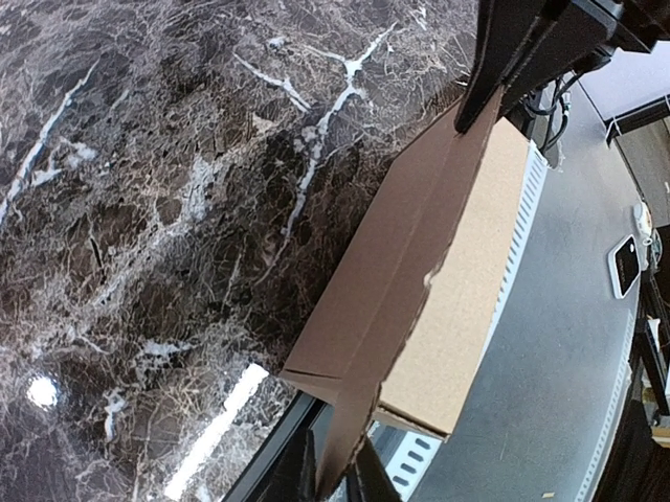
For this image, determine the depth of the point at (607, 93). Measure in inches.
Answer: About 20.5 in
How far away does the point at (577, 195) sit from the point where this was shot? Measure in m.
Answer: About 0.410 m
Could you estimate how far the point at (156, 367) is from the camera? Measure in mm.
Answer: About 176 mm
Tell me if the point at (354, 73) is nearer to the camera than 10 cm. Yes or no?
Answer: No
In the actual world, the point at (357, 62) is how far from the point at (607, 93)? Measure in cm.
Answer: About 62.0 cm
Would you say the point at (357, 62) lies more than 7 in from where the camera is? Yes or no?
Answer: Yes
